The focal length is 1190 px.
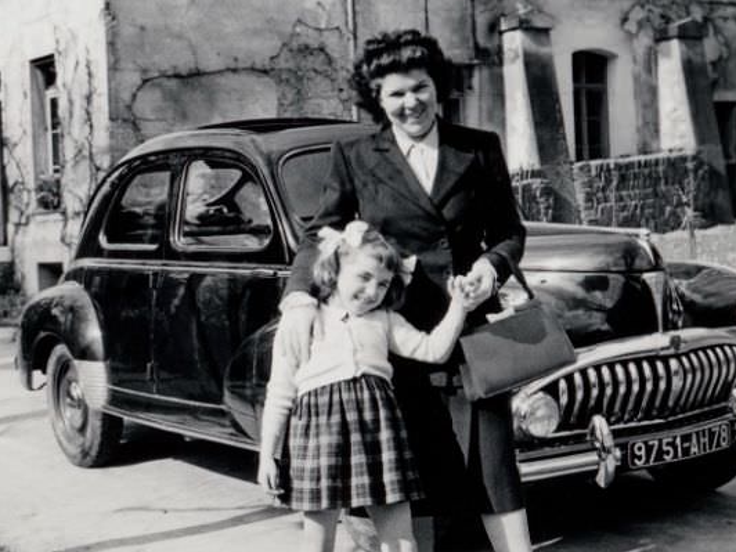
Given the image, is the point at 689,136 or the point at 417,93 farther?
the point at 689,136

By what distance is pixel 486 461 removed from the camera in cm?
385

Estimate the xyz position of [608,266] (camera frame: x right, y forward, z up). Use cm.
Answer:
(103, 509, 4)

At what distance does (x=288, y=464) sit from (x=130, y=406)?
2737mm

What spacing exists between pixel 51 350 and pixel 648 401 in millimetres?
3974

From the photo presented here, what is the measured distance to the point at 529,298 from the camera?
160 inches

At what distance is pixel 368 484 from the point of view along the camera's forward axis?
3651mm

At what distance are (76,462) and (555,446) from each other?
351 centimetres

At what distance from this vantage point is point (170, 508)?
600cm

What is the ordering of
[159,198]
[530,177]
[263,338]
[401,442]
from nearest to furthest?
[401,442] → [263,338] → [159,198] → [530,177]

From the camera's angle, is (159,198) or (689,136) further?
(689,136)

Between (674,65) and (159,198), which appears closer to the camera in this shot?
(159,198)

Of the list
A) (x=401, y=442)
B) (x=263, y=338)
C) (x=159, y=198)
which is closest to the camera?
(x=401, y=442)

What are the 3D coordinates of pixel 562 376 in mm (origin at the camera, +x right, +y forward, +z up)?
(760, 4634, -395)

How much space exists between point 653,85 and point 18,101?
10599 mm

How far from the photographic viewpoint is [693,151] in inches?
778

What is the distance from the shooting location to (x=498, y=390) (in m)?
3.76

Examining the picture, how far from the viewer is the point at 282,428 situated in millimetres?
3789

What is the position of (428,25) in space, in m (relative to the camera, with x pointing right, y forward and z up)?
(0.94, 18.60, 3.92)

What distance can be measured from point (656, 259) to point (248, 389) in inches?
74.1

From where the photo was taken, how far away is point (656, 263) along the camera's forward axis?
205 inches

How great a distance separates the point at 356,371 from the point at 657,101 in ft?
59.2

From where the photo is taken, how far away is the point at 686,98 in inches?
792
